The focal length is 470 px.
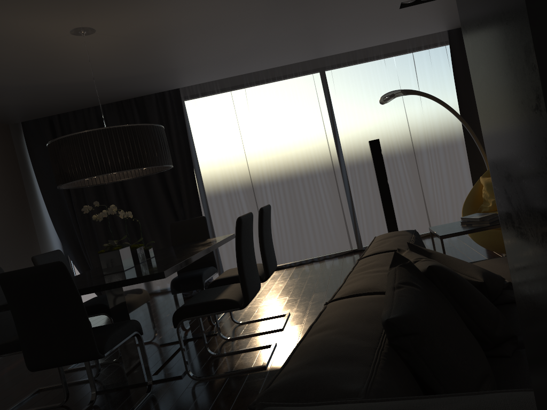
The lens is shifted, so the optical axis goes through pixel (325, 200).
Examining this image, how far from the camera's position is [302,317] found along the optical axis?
385cm

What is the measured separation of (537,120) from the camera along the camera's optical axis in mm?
194

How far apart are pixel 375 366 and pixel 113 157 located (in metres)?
2.64

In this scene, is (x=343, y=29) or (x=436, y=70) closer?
(x=343, y=29)

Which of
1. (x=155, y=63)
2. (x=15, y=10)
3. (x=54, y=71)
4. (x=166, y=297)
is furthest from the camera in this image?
(x=155, y=63)

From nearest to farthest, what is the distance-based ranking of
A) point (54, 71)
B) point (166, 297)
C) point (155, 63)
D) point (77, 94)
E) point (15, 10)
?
point (15, 10) → point (166, 297) → point (54, 71) → point (155, 63) → point (77, 94)

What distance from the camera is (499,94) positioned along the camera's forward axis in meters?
0.23

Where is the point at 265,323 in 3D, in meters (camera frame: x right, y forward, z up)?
(-0.50, 3.91, -1.03)

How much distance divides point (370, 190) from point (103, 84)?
339cm

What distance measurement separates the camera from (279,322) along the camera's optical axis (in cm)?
386

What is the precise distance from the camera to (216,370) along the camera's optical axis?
3.10 meters

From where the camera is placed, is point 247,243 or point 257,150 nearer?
point 247,243

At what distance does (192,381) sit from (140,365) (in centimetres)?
40

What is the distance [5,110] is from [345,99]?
12.8ft

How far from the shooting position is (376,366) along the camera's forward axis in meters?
1.07

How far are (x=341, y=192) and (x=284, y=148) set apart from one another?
0.94m

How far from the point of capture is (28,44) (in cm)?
344

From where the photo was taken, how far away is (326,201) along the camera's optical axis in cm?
620

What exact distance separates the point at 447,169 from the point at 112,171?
436 centimetres

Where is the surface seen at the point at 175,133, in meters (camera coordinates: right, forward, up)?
(-1.89, 5.93, 0.84)

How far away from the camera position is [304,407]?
871mm

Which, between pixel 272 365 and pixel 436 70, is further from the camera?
pixel 436 70

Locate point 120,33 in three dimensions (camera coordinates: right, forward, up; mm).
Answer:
(-1568, 3611, 1284)
